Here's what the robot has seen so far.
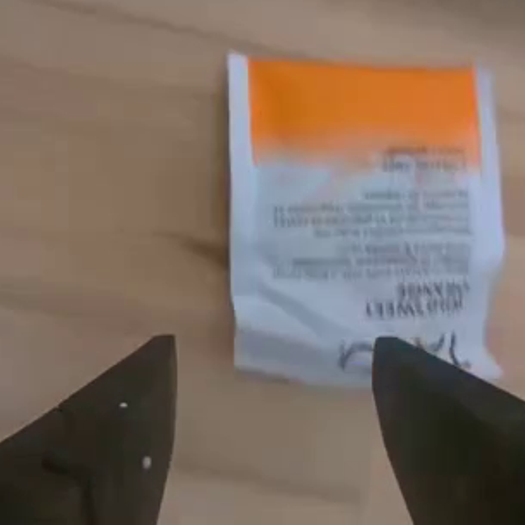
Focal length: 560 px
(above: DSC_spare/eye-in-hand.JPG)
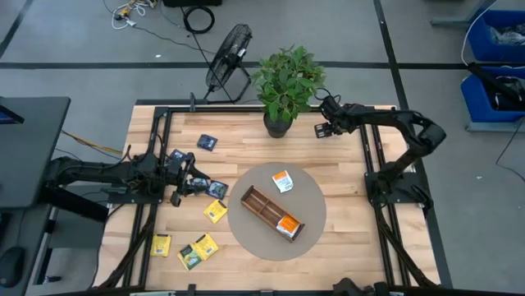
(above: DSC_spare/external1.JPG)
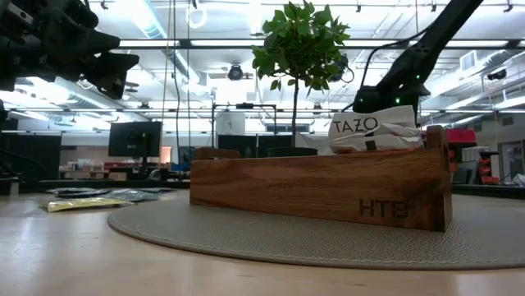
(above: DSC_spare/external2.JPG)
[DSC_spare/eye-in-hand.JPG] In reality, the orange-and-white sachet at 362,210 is 0.068 m wide.
